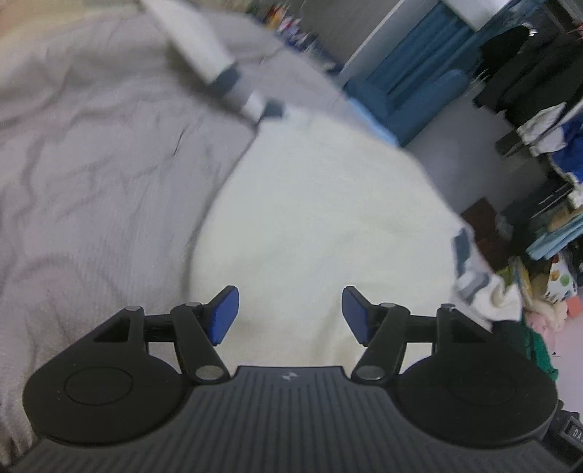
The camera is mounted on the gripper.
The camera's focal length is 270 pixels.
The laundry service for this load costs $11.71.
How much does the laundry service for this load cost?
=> $11.71
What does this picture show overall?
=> A black gripper is held over a large white cloth-like item lying on a wrinkled grey sheet, with a jumble of clothes or fabrics off to the right.
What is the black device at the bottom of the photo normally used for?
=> It is used for grasping and picking up objects.
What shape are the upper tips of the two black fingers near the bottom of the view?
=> The tips are rounded.
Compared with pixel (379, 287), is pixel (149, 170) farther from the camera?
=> nope
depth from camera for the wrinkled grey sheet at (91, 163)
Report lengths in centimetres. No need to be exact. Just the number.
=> 29
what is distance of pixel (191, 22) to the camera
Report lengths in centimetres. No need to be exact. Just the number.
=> 45
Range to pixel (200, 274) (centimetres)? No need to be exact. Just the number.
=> 30
